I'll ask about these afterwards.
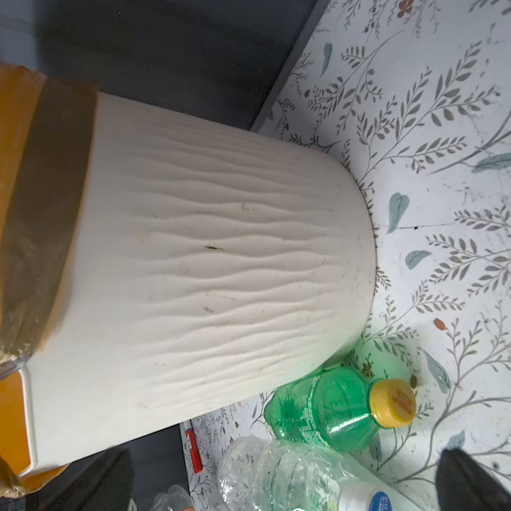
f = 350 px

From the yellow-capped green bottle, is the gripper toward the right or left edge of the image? Left
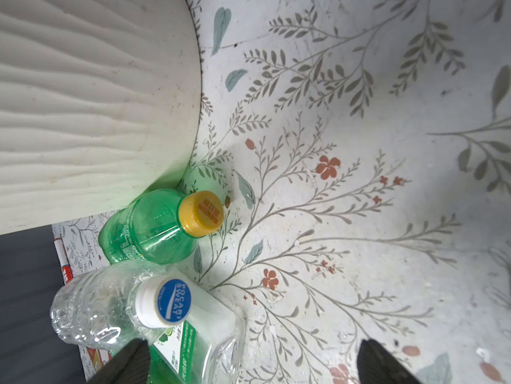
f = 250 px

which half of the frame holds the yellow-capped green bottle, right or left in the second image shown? Left
